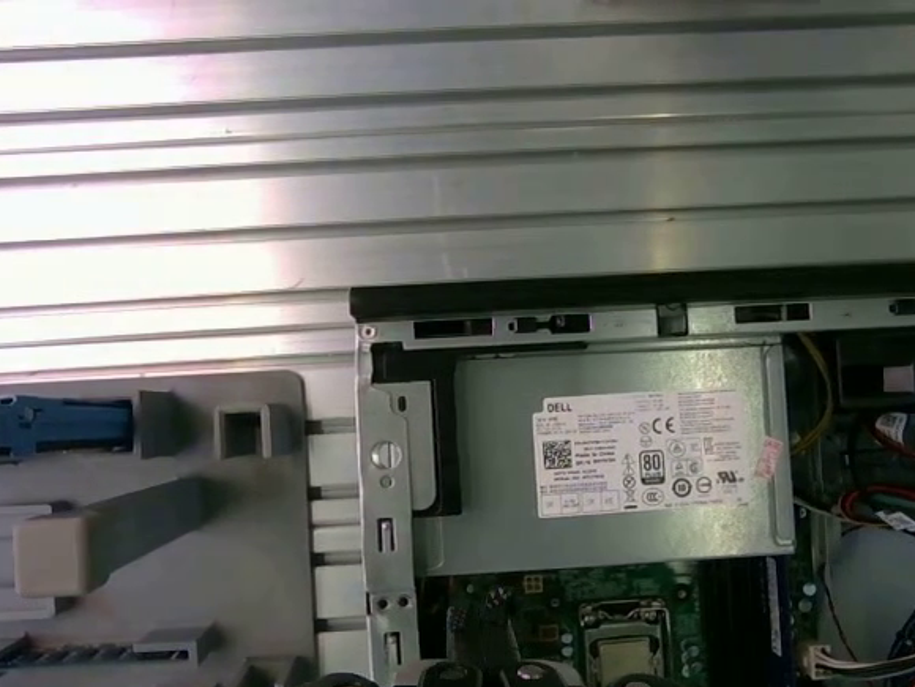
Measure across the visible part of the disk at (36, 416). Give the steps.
Real size ≈ 2.3 cm
Endpoints: (35, 397), (38, 452)
Size in the image = √((38 − 35)² + (452 − 397)²) = 55 px
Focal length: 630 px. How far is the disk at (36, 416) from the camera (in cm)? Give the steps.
Distance = focal length × real size ÷ size in the image = 630 × 2.3 ÷ 55 = 26.3 cm
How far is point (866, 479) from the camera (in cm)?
32.7
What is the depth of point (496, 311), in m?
0.213
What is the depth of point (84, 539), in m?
0.233
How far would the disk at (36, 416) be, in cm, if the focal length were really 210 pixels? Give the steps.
Distance = focal length × real size ÷ size in the image = 210 × 2.3 ÷ 55 = 8.8 cm
